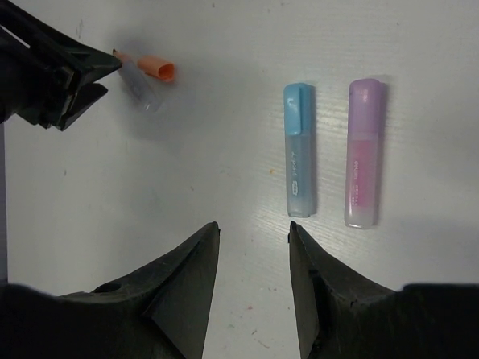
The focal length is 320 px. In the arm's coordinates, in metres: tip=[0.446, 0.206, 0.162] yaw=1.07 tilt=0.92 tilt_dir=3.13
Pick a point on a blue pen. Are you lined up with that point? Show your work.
Blue pen: pixel (299, 96)
Going straight down, the gripper lands at: (345, 200)
Error right in the picture ≈ -0.038 m
Error up in the picture ≈ 0.086 m
Picture right, in the arm's axes = (cos(yaw), sin(yaw)) = (cos(1.07), sin(1.07)) = (0.480, 0.877)
Picture up, in the arm's axes = (-sin(yaw), cos(yaw)) = (-0.877, 0.480)
Move = error right * picture right + error up * picture up = -0.038 * (0.480, 0.877) + 0.086 * (-0.877, 0.480) = (-0.094, 0.008) m
New position = tip + move = (0.446, 0.206) + (-0.094, 0.008) = (0.352, 0.214) m
Distance to move = sqrt((-0.094)^2 + 0.008^2) = 0.094 m
Lined up (within 0.02 m)? 0.094 >= 0.02, so no
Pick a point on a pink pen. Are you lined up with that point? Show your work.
Pink pen: pixel (365, 92)
Going straight down, the gripper lands at: (345, 200)
Error right in the picture ≈ 0.017 m
Error up in the picture ≈ 0.084 m
Picture right, in the arm's axes = (cos(yaw), sin(yaw)) = (cos(1.07), sin(1.07)) = (0.480, 0.877)
Picture up, in the arm's axes = (-sin(yaw), cos(yaw)) = (-0.877, 0.480)
Move = error right * picture right + error up * picture up = 0.017 * (0.480, 0.877) + 0.084 * (-0.877, 0.480) = (-0.066, 0.055) m
New position = tip + move = (0.446, 0.206) + (-0.066, 0.055) = (0.380, 0.261) m
Distance to move = sqrt((-0.066)^2 + 0.055^2) = 0.086 m
Lined up (within 0.02 m)? 0.086 >= 0.02, so no
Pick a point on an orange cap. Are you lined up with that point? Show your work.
Orange cap: pixel (154, 66)
Going straight down, the gripper lands at: (345, 200)
Error right in the picture ≈ -0.210 m
Error up in the picture ≈ 0.137 m
Picture right, in the arm's axes = (cos(yaw), sin(yaw)) = (cos(1.07), sin(1.07)) = (0.480, 0.877)
Picture up, in the arm's axes = (-sin(yaw), cos(yaw)) = (-0.877, 0.480)
Move = error right * picture right + error up * picture up = -0.210 * (0.480, 0.877) + 0.137 * (-0.877, 0.480) = (-0.221, -0.118) m
New position = tip + move = (0.446, 0.206) + (-0.221, -0.118) = (0.225, 0.088) m
Distance to move = sqrt((-0.221)^2 + (-0.118)^2) = 0.251 m
Lined up (within 0.02 m)? 0.251 >= 0.02, so no
